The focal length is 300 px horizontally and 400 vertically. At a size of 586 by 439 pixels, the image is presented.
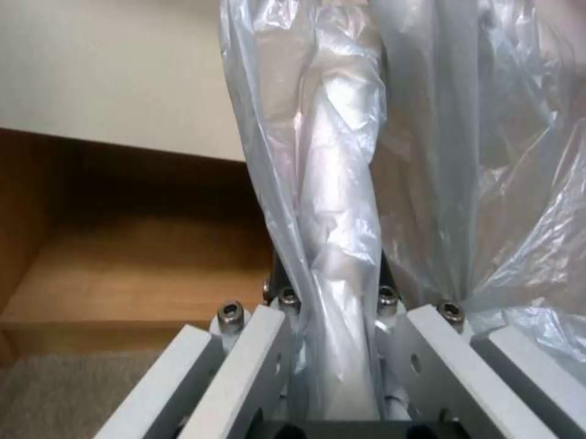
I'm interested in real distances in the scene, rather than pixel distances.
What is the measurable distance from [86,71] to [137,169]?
0.369 meters

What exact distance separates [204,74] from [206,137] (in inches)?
1.89

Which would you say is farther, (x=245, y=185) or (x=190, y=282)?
(x=245, y=185)

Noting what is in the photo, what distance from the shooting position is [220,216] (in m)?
0.601

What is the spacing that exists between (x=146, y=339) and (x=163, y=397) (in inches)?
16.66

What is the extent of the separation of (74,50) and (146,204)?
34.8 centimetres

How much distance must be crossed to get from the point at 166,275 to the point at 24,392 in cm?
20.5

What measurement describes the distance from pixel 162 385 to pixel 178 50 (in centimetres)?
25.0

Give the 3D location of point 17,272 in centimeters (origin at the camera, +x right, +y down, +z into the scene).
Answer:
(-37.5, 5.8, 40.1)

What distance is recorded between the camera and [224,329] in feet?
0.306

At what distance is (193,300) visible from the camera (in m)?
0.458

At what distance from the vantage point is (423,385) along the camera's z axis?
8.0 cm

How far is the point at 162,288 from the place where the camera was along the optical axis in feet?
1.498

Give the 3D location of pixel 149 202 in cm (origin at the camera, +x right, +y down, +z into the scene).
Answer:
(-27.6, -2.2, 57.5)

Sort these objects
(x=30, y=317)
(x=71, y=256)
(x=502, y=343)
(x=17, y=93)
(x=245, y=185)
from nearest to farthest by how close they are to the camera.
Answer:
(x=502, y=343) < (x=17, y=93) < (x=30, y=317) < (x=71, y=256) < (x=245, y=185)

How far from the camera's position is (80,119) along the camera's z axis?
0.892 ft

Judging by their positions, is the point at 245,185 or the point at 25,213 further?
the point at 245,185

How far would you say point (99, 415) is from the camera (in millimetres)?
388

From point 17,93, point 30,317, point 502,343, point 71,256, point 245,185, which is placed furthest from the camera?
point 245,185

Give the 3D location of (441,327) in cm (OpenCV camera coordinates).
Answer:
(4.1, 2.3, 8.1)

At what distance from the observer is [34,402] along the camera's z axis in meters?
0.381

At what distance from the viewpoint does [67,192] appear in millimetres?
523

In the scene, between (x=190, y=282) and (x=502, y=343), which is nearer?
(x=502, y=343)
